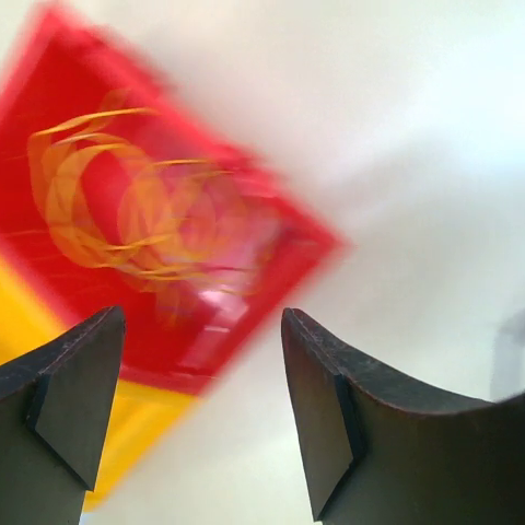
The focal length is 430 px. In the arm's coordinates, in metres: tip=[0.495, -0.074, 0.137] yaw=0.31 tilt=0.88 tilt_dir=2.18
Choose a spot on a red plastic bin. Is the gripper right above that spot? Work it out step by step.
Red plastic bin: pixel (70, 65)
Where the gripper would land: (254, 291)
Gap right in the picture ≈ -0.088 m
Gap up in the picture ≈ 0.114 m
Picture right, in the arm's axes = (cos(yaw), sin(yaw)) = (cos(0.31), sin(0.31)) = (0.952, 0.305)
Picture up, in the arm's axes = (-sin(yaw), cos(yaw)) = (-0.305, 0.952)
Move = gap right · picture right + gap up · picture up = -0.088 · (0.952, 0.305) + 0.114 · (-0.305, 0.952) = (-0.119, 0.082) m
New position = tip + move = (0.495, -0.074) + (-0.119, 0.082) = (0.376, 0.008) m
Distance to move = √((-0.119)² + 0.082²) = 0.145 m
Lined up (within 0.02 m)? 0.145 ≥ 0.02, so no
